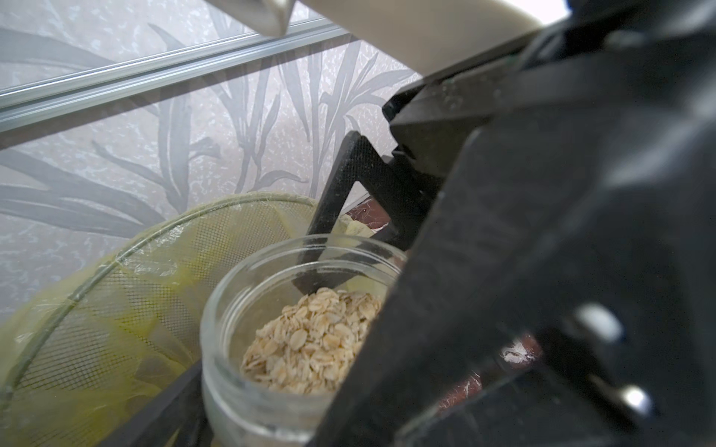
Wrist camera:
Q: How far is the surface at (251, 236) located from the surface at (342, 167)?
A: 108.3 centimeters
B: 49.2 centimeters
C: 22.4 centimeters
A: C
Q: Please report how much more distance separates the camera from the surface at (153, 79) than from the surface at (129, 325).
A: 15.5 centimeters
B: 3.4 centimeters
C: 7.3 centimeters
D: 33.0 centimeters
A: C
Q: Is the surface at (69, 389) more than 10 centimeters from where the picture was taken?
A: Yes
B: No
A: A
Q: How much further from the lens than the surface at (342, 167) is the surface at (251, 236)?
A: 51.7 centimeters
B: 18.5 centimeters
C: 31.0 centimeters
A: B
